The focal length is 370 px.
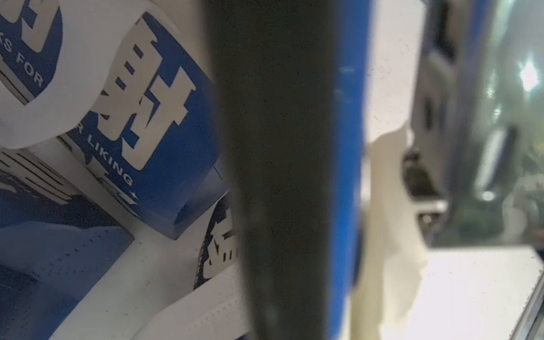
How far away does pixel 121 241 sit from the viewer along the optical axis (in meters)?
0.282

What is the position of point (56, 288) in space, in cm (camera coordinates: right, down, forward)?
(-13.5, 7.0, 24.6)

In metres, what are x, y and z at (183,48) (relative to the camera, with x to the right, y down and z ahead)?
(-0.036, -0.048, 0.156)

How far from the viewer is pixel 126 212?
1.009 ft

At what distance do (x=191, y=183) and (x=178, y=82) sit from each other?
0.051 metres

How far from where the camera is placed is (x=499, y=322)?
35.7 cm

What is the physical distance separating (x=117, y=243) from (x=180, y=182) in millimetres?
113

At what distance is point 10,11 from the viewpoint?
0.200 metres

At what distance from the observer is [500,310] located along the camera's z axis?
1.186 ft

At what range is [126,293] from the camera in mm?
296

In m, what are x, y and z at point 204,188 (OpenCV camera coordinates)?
(-0.036, 0.010, 0.208)

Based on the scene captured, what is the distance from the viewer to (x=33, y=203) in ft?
0.695

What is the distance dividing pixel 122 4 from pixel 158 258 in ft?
0.723

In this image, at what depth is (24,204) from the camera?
20.4 centimetres

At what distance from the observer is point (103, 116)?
0.201 metres
